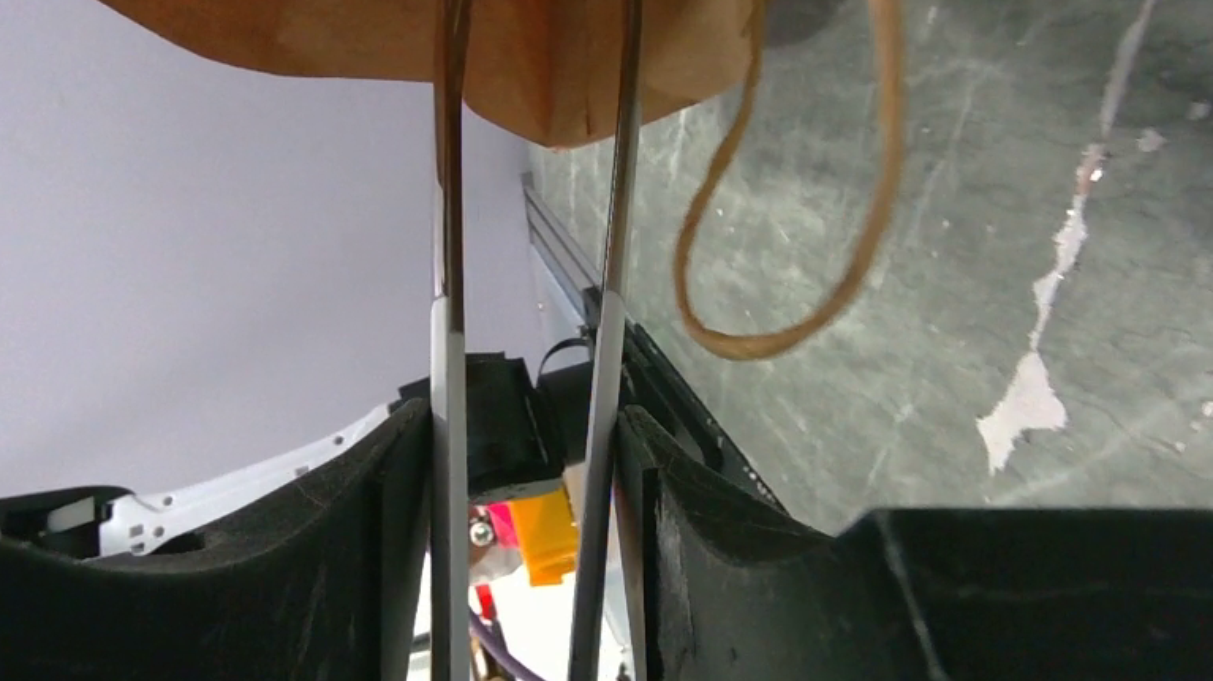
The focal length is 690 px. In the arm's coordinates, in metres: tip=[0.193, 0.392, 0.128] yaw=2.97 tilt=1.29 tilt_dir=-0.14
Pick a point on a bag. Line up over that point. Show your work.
Bag: at (321, 16)
Spot straight below the gripper: (985, 304)
Error right in the picture: about -0.130 m
Error up in the picture: about 0.029 m
Picture right, in the arm's axes = (cos(yaw), sin(yaw)) = (cos(2.97), sin(2.97)) = (-0.985, 0.171)
Picture up, in the arm's axes = (-sin(yaw), cos(yaw)) = (-0.171, -0.985)
Move = error right * picture right + error up * picture up = -0.130 * (-0.985, 0.171) + 0.029 * (-0.171, -0.985) = (0.123, -0.051) m
Goal = tip + move = (0.193, 0.392) + (0.123, -0.051) = (0.316, 0.341) m
Length of the move = sqrt(0.123^2 + (-0.051)^2) = 0.133 m
Already lined up (within 0.02 m)? 0.133 >= 0.02, so no
